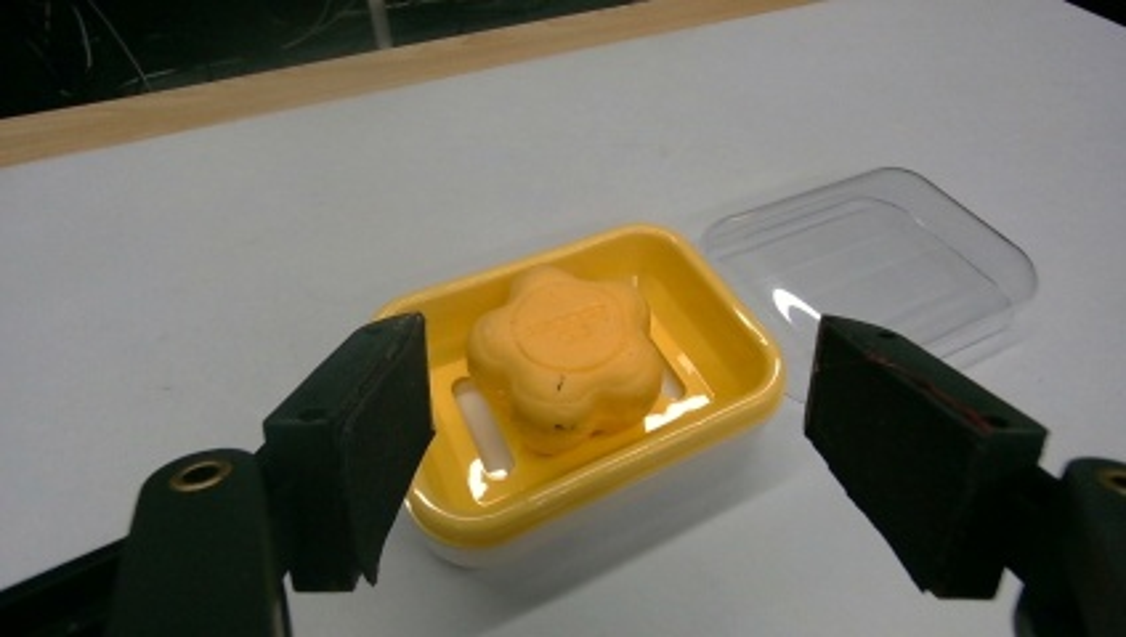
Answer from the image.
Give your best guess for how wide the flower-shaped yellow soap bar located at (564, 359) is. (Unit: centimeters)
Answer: About 5.9cm, judging by the image.
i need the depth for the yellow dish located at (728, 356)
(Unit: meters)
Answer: 0.209m or so.
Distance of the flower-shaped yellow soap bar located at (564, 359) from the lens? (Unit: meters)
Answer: It's roughly 0.177m from the lens.
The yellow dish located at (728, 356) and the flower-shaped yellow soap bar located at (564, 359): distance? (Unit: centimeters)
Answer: 6.8cm
